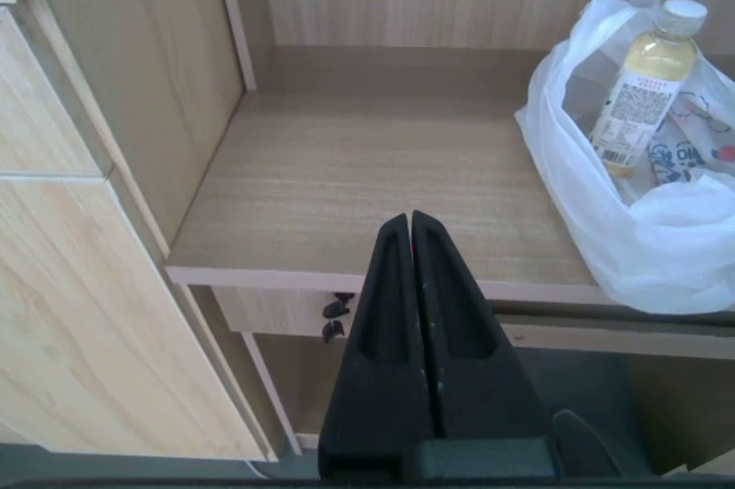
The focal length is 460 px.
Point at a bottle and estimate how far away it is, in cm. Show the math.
Position in the image: (661, 60)
Edge pixels: (620, 71), (673, 97)
Apparent span = √((673 − 620)² + (97 − 71)²) = 59 px
Physical span ≈ 5.7 cm
Depth = focal length × physical span ÷ apparent span = 460 × 5.7 ÷ 59 = 44.4 cm
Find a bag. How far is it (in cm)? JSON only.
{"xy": [666, 238], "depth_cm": 34.5}
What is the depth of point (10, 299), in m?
0.486
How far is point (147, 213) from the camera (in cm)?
40.3
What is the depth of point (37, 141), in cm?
32.7
